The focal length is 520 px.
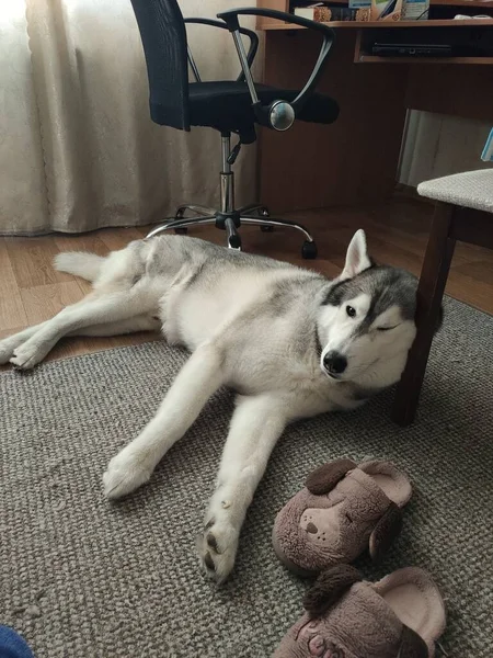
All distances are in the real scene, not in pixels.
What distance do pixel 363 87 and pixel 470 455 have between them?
9.75 ft

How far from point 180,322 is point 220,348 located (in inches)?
15.3

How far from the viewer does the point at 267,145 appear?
11.3ft

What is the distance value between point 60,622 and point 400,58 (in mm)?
2890

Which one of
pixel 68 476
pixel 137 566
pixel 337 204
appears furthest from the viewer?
pixel 337 204

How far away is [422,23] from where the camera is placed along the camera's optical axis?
2.43m

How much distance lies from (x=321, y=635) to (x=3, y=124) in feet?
9.11

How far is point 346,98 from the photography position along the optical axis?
11.8 feet

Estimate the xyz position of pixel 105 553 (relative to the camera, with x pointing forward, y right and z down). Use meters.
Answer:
(1.09, -0.29, 0.47)

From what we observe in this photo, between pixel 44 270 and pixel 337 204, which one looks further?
pixel 337 204

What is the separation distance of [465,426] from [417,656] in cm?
85

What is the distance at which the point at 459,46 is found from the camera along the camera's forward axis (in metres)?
2.58

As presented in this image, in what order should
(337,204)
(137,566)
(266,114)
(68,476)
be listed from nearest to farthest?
1. (137,566)
2. (68,476)
3. (266,114)
4. (337,204)

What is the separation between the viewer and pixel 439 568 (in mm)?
1109

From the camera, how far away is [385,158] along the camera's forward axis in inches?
155

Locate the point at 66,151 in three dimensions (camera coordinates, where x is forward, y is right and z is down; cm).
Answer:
(283, -97, -95)

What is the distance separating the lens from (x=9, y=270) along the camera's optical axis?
2.54 meters

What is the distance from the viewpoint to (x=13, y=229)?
9.69ft

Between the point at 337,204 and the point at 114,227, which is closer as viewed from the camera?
the point at 114,227

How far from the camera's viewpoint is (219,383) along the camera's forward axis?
4.84 ft

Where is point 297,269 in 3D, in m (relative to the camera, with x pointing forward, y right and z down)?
(1.90, 0.18, -0.22)

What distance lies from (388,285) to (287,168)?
7.82ft

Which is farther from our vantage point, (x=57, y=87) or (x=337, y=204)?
(x=337, y=204)
